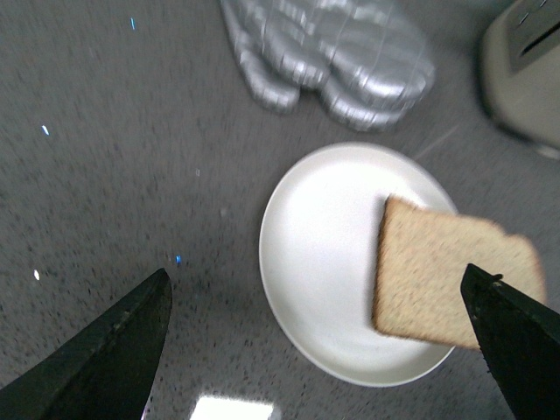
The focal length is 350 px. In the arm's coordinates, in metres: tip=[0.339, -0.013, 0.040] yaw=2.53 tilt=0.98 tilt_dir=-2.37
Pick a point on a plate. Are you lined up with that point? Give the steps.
Plate: at (319, 229)
Spot straight below the gripper: (227, 333)
Offset right in the picture ≈ 0.067 m
Offset up in the picture ≈ 0.084 m
Picture right, in the arm's axes = (cos(yaw), sin(yaw)) = (cos(2.53), sin(2.53)) = (-0.819, 0.574)
Picture up, in the arm's axes = (-sin(yaw), cos(yaw)) = (-0.574, -0.819)
Move = offset right × picture right + offset up × picture up = 0.067 × (-0.819, 0.574) + 0.084 × (-0.574, -0.819) = (-0.103, -0.030) m
New position = tip + move = (0.339, -0.013) + (-0.103, -0.030) = (0.236, -0.043) m
Distance to move = √((-0.103)² + (-0.030)²) = 0.107 m
Lined up (within 0.02 m)? 0.107 ≥ 0.02, so no
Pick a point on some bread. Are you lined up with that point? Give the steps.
Bread: at (426, 247)
Spot straight below the gripper: (227, 333)
Offset right in the picture ≈ 0.154 m
Offset up in the picture ≈ 0.073 m
Picture right, in the arm's axes = (cos(yaw), sin(yaw)) = (cos(2.53), sin(2.53)) = (-0.819, 0.574)
Picture up, in the arm's axes = (-sin(yaw), cos(yaw)) = (-0.574, -0.819)
Move = offset right × picture right + offset up × picture up = 0.154 × (-0.819, 0.574) + 0.073 × (-0.574, -0.819) = (-0.168, 0.029) m
New position = tip + move = (0.339, -0.013) + (-0.168, 0.029) = (0.171, 0.016) m
Distance to move = √((-0.168)² + 0.029²) = 0.170 m
Lined up (within 0.02 m)? 0.170 ≥ 0.02, so no
